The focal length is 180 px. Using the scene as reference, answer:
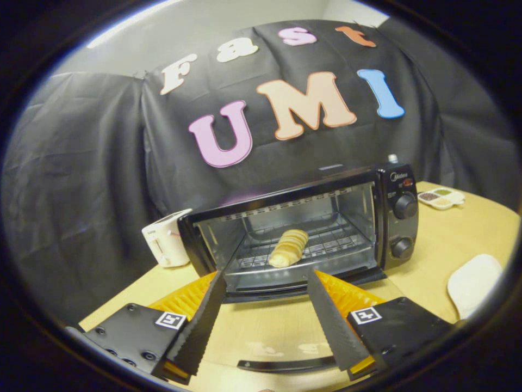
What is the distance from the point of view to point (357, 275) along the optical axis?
0.724ft

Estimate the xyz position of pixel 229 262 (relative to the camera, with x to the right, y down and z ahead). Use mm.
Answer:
(-54, 129, 281)

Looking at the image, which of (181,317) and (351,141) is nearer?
(181,317)

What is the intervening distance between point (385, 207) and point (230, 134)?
0.668m

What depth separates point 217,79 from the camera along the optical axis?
651 mm

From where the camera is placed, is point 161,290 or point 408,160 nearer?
point 161,290

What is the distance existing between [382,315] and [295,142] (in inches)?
26.43

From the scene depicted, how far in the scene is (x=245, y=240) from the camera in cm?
39.1

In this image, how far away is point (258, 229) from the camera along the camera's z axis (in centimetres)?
45.7

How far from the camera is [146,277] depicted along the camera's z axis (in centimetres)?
42.5

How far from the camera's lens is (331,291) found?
3.88 inches

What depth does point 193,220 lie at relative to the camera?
22.4 cm

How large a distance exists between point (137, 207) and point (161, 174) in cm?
22.4

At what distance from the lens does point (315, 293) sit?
4.35 inches

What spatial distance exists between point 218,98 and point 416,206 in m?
0.823

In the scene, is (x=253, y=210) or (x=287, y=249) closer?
(x=253, y=210)

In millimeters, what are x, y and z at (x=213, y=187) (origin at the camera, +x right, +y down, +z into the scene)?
(-214, -45, 781)
